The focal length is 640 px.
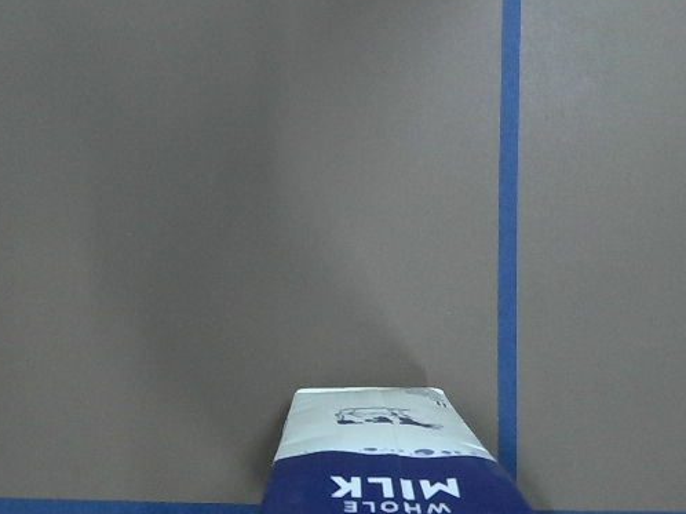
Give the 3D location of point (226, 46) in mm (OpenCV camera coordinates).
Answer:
(-61, -110, 339)

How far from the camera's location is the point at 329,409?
11.49 inches

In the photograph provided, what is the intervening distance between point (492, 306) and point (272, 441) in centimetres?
13.4

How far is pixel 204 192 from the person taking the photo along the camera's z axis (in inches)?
13.11

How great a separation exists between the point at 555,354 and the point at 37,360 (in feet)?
0.871

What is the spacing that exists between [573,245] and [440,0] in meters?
0.149

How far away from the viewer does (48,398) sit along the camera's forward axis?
1.059 feet

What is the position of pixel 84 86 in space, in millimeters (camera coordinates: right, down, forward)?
(-133, -88, 335)

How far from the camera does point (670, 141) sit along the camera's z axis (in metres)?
0.344

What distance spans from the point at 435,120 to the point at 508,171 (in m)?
0.047

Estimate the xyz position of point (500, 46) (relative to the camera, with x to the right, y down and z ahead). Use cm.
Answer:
(8.4, -11.3, 34.4)

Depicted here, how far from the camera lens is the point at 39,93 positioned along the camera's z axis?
33.4cm

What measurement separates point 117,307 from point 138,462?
3.09 inches

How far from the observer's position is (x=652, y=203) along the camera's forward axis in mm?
341

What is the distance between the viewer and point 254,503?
323mm

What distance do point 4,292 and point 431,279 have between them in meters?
0.217

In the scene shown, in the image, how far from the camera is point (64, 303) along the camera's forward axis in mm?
327

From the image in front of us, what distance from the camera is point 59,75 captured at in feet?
1.099
